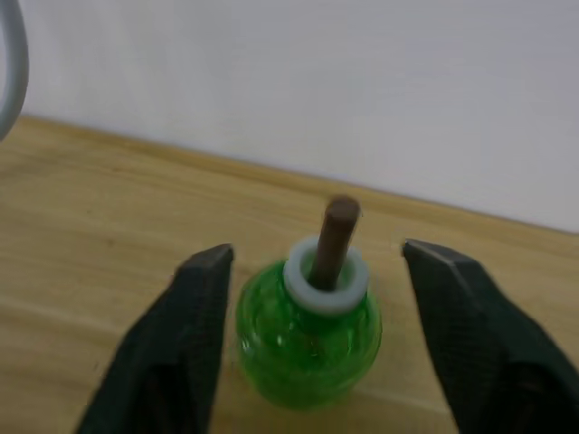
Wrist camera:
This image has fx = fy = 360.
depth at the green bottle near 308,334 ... 3.5in.
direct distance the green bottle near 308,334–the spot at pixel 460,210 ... 5.5in.
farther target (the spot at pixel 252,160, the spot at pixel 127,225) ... The spot at pixel 252,160.
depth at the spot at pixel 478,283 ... 2.9in.
